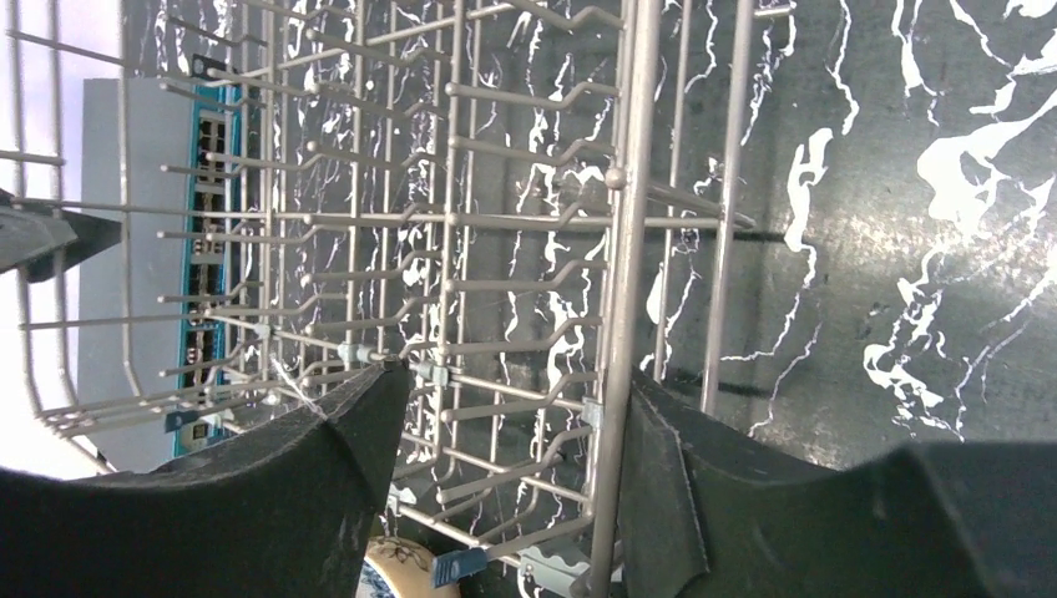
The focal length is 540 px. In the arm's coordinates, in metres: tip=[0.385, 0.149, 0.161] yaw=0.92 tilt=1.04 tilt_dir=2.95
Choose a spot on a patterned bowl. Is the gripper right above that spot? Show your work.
Patterned bowl: at (394, 553)
Spot straight below the gripper: (689, 339)
Offset right in the picture: about -0.172 m
Offset up in the picture: about -0.136 m
Picture right, in the arm's axes = (cos(yaw), sin(yaw)) = (cos(0.92), sin(0.92)) = (0.606, 0.796)
Picture up, in the arm's axes = (-sin(yaw), cos(yaw)) = (-0.796, 0.606)
Move = offset right * picture right + offset up * picture up = -0.172 * (0.606, 0.796) + (-0.136) * (-0.796, 0.606) = (0.004, -0.219) m
Target = tip + move = (0.385, 0.149) + (0.004, -0.219) = (0.389, -0.070) m
Distance to move = sqrt(0.004^2 + (-0.219)^2) = 0.219 m
Lined up (within 0.02 m)? 0.219 >= 0.02, so no
